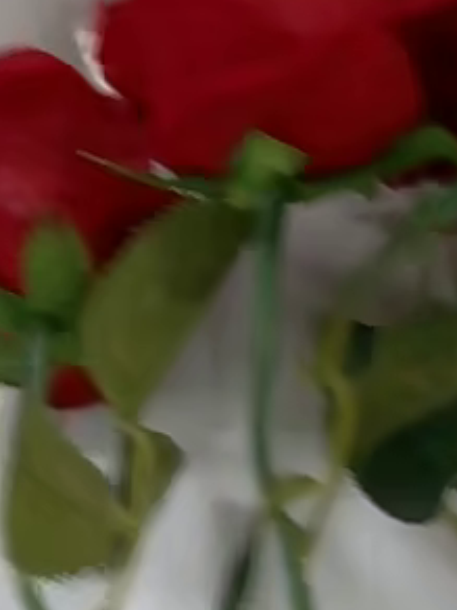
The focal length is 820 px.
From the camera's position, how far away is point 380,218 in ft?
0.83

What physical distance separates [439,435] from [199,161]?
0.08m

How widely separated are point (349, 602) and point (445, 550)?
0.096 feet

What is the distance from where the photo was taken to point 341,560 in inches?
8.56

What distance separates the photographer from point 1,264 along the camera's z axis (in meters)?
0.19

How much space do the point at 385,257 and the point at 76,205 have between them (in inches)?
3.80

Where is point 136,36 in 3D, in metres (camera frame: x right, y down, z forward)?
(-0.019, -0.053, 0.175)

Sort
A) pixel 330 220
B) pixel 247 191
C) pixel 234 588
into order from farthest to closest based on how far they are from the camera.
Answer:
pixel 330 220
pixel 234 588
pixel 247 191

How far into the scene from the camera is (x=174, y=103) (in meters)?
0.17

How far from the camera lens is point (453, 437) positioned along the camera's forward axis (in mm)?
190

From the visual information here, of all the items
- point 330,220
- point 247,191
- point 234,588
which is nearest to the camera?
point 247,191

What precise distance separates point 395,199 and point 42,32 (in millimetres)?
113

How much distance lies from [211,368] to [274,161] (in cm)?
8.7

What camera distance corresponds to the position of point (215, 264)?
0.18 meters

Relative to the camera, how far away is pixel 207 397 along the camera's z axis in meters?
0.24

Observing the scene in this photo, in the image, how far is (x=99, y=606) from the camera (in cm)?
22.3

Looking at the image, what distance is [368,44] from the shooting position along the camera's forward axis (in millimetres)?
169

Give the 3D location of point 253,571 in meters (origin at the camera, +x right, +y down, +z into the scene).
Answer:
(0.007, 0.073, 0.218)

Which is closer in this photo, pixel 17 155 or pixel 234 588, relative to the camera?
pixel 17 155

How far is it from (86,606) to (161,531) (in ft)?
0.10

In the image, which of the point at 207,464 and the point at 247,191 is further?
the point at 207,464

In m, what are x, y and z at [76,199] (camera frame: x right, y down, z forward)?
(-0.034, -0.023, 0.189)
